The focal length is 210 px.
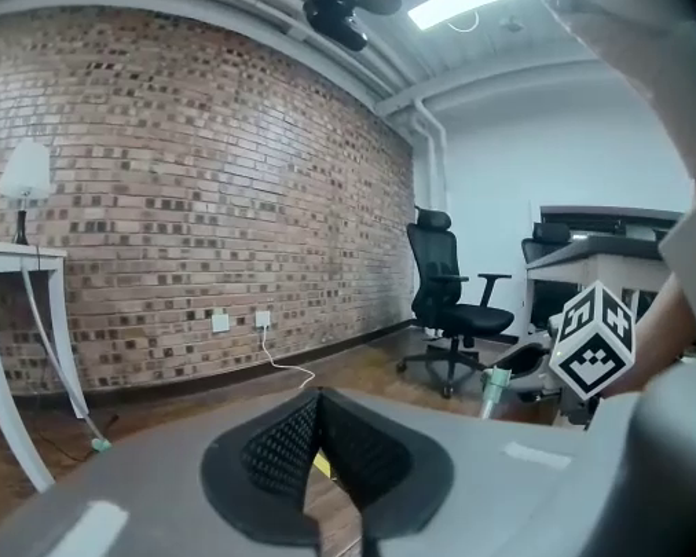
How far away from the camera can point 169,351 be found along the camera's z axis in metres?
0.76

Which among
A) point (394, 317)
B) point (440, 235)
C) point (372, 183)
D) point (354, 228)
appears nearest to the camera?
point (440, 235)

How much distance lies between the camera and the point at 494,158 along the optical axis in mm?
1863

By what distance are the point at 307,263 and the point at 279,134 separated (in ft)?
2.90

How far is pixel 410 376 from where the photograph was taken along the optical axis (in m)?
1.30

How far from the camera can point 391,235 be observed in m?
2.14

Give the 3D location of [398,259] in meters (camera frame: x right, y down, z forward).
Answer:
(0.549, -0.210, 2.267)

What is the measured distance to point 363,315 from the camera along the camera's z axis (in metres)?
1.87

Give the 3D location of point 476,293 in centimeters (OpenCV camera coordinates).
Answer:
(136.9, 15.1, 207.5)

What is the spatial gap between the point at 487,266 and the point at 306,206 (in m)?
1.88

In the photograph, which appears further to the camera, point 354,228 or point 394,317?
point 394,317

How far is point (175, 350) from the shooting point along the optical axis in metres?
0.78

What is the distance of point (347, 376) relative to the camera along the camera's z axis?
1265 millimetres

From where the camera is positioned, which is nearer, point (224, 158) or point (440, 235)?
point (224, 158)

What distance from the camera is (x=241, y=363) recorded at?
1046 millimetres

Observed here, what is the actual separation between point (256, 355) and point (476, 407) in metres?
1.28

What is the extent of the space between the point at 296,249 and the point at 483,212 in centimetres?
194.9

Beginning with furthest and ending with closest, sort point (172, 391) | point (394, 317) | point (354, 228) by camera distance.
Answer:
point (394, 317)
point (354, 228)
point (172, 391)

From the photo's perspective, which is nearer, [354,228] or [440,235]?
[440,235]

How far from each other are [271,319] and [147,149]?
1.15 m

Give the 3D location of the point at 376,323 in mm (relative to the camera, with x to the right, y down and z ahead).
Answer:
(282, 444, 2022)

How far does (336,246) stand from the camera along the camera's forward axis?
5.142ft

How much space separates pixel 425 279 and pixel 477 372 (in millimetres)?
800
